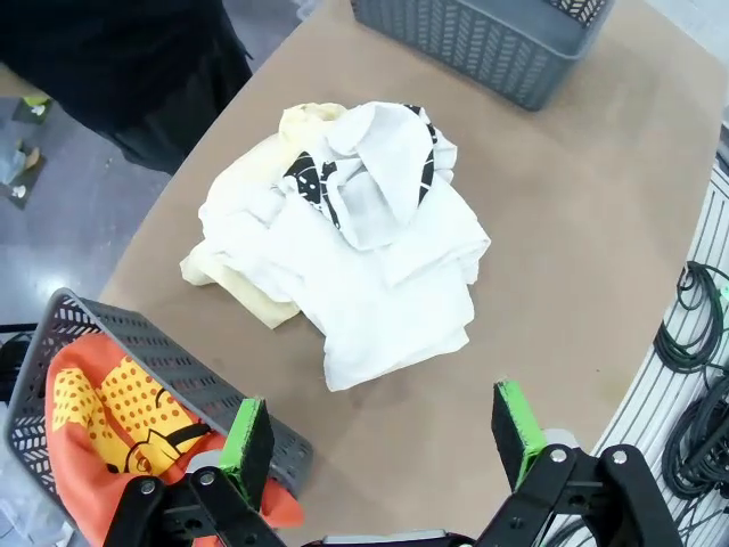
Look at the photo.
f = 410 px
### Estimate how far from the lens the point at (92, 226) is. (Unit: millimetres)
1434

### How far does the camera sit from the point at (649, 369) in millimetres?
521

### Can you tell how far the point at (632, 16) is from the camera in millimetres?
461

